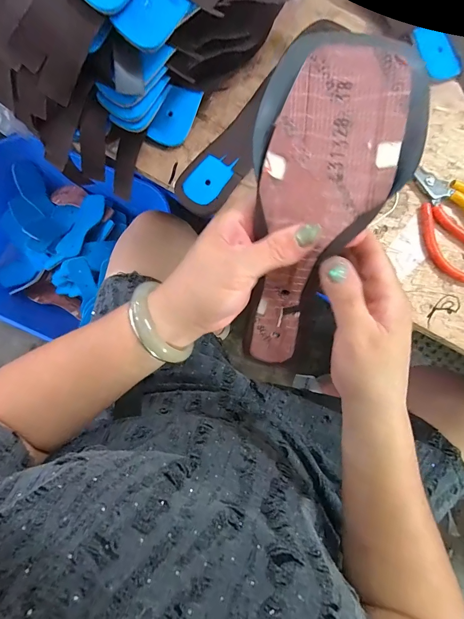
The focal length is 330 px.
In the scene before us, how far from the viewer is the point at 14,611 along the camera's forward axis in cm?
14.7

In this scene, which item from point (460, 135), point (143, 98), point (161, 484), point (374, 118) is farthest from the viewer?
point (460, 135)

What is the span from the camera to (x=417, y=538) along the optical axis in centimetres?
26.2

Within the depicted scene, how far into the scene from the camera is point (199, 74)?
0.376 meters

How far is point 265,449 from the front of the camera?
337 mm

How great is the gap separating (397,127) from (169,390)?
1.194 feet

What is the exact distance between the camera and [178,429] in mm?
322

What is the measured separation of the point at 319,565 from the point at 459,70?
1.766 ft

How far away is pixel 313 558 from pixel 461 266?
0.320 meters

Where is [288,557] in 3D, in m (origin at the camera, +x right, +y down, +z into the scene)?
(0.037, 0.161, 0.215)

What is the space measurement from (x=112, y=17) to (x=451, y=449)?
0.612m

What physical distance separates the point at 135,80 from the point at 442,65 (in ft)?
1.191

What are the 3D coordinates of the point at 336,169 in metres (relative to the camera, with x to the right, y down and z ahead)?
(0.067, -0.089, 0.211)

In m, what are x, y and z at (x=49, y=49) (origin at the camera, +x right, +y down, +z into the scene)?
(-0.155, -0.222, 0.284)

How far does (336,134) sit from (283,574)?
272mm

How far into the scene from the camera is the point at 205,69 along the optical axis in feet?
1.226

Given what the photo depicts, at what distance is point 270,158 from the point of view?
214 millimetres

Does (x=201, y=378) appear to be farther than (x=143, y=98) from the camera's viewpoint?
Yes

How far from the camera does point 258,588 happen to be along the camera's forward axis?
19.6 centimetres

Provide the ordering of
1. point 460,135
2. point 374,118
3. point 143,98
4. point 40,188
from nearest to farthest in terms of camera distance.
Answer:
point 374,118, point 143,98, point 460,135, point 40,188

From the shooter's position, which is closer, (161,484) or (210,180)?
(161,484)

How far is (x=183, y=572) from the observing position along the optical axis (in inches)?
7.70

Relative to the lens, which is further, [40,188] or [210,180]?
[40,188]
